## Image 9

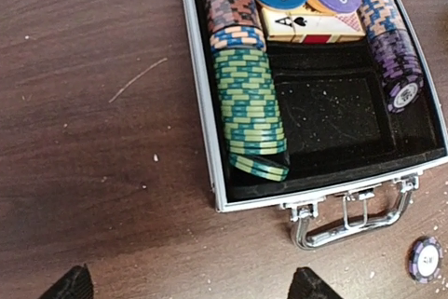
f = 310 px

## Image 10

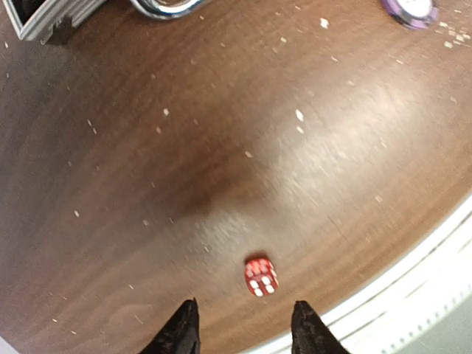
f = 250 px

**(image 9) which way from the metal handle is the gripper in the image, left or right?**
left

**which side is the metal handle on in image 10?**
left

